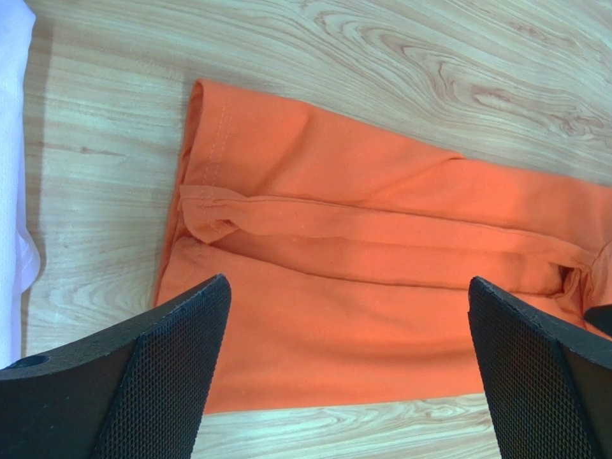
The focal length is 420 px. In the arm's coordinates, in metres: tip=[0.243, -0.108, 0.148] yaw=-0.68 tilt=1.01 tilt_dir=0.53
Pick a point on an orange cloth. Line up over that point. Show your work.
Orange cloth: at (348, 220)
Going straight down, the gripper lands at: (244, 268)
Error right in the image ~ 0.073 m
Error up in the image ~ 0.033 m
Image right, in the arm's axes = (cos(yaw), sin(yaw)) = (cos(-0.68), sin(-0.68)) = (0.778, -0.629)
Image up, in the arm's axes = (-sin(yaw), cos(yaw)) = (0.629, 0.778)
Move = error right * image right + error up * image up = 0.073 * (0.778, -0.629) + 0.033 * (0.629, 0.778) = (0.078, -0.020) m
Goal = tip + move = (0.243, -0.108) + (0.078, -0.020) = (0.321, -0.128) m
Length of the move = sqrt(0.078**2 + (-0.020)**2) = 0.081 m
Lined up to begin with (within 0.02 m)? 0.081 >= 0.02, so no
